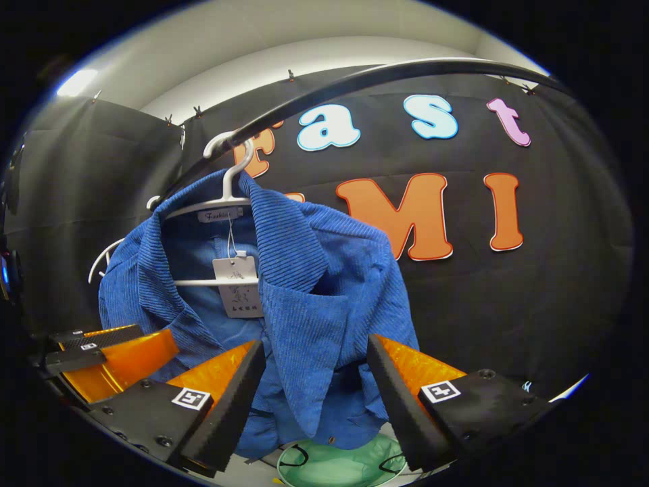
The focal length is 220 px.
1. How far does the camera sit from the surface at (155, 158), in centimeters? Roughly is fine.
72 cm
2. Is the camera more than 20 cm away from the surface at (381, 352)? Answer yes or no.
no
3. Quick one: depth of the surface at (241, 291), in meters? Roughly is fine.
0.24 m
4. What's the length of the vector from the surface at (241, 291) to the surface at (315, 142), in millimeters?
667 mm
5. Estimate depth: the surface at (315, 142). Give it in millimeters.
704 mm
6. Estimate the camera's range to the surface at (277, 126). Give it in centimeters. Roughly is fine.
73 cm
